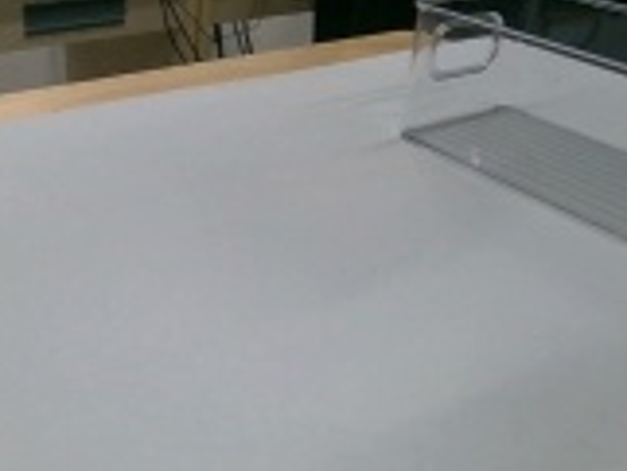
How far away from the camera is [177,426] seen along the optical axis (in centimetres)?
25.0

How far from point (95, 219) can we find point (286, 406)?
141mm

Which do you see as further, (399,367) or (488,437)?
(399,367)

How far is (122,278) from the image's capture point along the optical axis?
12.56 inches

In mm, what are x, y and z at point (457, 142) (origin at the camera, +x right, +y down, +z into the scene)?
(72, -48, 457)

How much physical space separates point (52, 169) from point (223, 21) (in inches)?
57.25

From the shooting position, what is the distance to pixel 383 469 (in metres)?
0.246

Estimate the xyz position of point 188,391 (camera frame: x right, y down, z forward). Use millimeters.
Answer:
(-40, 50, 264)

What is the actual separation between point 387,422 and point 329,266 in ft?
0.308

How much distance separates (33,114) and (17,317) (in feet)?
0.817

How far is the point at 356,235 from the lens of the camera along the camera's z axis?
373 millimetres

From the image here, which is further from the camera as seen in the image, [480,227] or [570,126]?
[570,126]

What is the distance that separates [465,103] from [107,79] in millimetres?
241

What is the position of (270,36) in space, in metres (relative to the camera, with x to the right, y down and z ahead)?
(-0.101, -0.436, 1.889)

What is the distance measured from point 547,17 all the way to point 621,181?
0.116m

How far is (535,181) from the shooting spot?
0.434 metres

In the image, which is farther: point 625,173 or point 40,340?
point 625,173

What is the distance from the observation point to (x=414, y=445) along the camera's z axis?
10.11 inches

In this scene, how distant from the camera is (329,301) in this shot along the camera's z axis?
32.3 cm

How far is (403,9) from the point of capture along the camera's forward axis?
4.900 ft

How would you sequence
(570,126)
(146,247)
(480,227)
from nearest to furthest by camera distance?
(146,247) < (480,227) < (570,126)

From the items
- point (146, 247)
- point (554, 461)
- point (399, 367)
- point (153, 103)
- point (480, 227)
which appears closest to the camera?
point (554, 461)

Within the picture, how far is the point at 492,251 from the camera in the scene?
37.5cm
